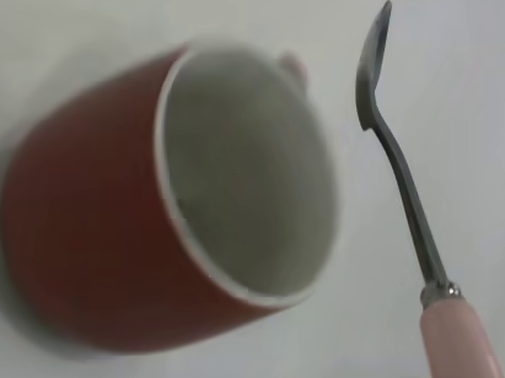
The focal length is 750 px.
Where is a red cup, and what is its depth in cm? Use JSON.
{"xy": [167, 205], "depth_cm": 19.7}
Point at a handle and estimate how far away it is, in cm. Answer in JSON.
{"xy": [462, 362], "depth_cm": 11.9}
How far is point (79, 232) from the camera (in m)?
0.22
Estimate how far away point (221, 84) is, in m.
0.24
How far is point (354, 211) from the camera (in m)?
0.41
